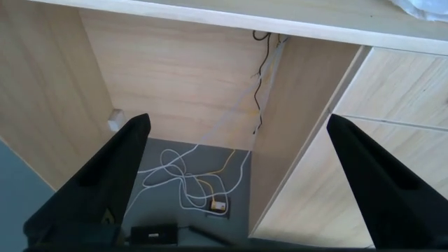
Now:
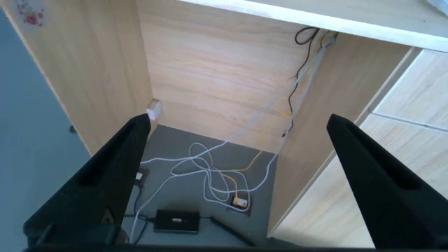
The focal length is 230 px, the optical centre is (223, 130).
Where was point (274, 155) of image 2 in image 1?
[248, 152]
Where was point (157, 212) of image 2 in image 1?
[131, 230]
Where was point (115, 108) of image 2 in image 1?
[67, 126]
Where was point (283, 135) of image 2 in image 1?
[254, 132]
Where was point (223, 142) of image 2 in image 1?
[195, 145]
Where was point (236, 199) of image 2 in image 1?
[214, 203]
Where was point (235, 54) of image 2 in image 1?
[194, 55]
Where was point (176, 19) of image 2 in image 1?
[124, 23]
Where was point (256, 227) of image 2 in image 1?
[237, 228]
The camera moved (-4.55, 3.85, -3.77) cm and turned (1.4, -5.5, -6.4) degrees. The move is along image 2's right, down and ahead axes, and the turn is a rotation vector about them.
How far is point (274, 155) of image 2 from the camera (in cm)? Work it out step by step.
Match in image 1: (248, 152)
Lens distortion: small
Without the rotation = (248, 152) rotated by (-1.4, 5.5, 6.4) degrees = (268, 162)
Disparity in y = 162 - 155 = 7 px, too small to triangulate
Depth by eye ~ 136.2 cm
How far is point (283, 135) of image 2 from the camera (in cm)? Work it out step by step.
Match in image 1: (254, 132)
Lens distortion: small
Without the rotation = (254, 132) rotated by (-1.4, 5.5, 6.4) degrees = (276, 142)
Disparity in x = 276 - 283 = -7 px, too small to triangulate
Depth by eye ~ 126.0 cm
